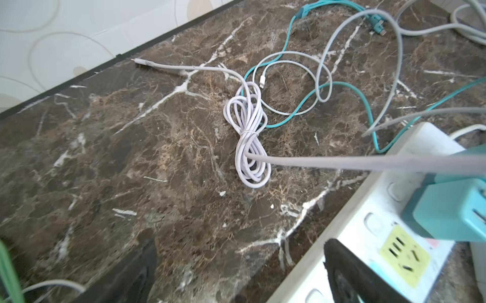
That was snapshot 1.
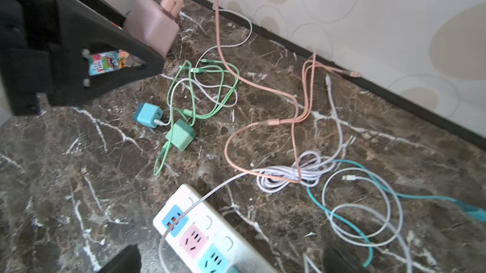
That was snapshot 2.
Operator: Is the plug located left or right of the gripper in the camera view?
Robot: left
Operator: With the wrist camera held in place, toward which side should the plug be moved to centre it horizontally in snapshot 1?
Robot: left
